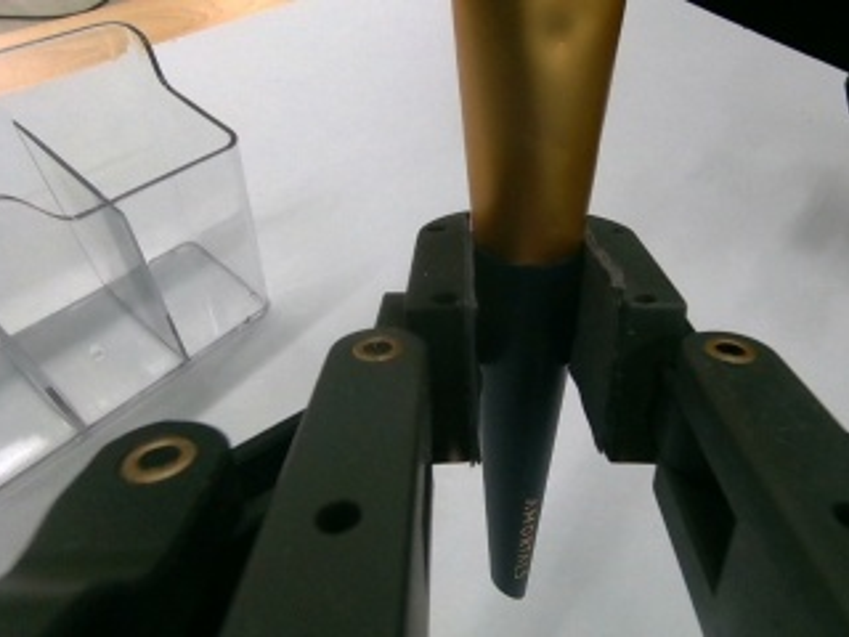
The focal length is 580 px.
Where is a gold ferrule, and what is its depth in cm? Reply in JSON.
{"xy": [537, 46], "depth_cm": 7.5}
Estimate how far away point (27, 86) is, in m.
0.18
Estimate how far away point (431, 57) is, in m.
0.41
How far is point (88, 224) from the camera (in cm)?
15.7
